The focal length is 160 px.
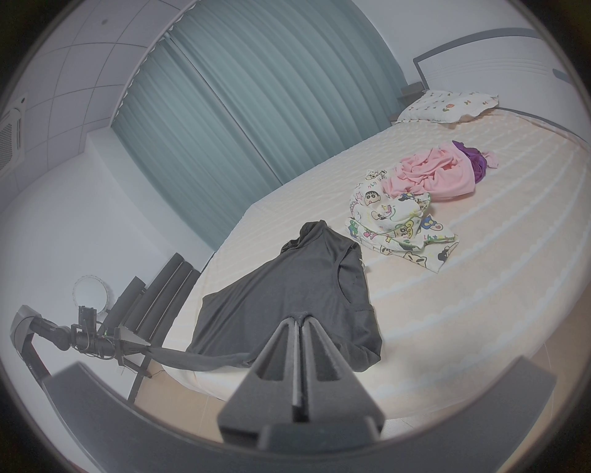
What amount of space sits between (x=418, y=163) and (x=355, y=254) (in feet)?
1.094

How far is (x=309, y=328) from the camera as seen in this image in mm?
78

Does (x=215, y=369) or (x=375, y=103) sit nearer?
(x=215, y=369)

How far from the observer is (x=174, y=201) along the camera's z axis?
197.9 centimetres

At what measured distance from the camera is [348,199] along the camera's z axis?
21.90 inches

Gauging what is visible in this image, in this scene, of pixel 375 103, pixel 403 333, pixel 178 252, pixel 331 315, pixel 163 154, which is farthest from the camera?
pixel 178 252

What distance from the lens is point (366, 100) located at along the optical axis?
117.5 centimetres

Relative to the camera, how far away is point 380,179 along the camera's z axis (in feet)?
1.308

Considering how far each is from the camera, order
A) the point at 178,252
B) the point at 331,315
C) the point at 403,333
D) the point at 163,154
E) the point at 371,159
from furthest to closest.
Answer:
1. the point at 178,252
2. the point at 163,154
3. the point at 371,159
4. the point at 331,315
5. the point at 403,333

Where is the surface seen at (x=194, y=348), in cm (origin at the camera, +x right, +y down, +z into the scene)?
(-31.7, 35.1, 38.5)

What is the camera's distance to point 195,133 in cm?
145.6

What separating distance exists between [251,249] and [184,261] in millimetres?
1926

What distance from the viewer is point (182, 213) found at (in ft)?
6.893

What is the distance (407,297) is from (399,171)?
338 millimetres

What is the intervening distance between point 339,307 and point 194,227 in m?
2.613

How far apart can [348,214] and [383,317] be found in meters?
0.341

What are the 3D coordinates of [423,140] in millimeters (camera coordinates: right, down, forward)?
(604, -453, 552)

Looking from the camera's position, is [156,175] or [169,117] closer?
[169,117]

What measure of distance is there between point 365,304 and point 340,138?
1651 mm

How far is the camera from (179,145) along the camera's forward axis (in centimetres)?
152.0

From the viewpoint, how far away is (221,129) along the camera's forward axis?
144.1 centimetres

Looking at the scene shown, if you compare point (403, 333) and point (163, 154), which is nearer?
point (403, 333)

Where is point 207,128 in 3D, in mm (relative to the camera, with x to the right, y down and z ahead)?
(-980, -1199, 1430)
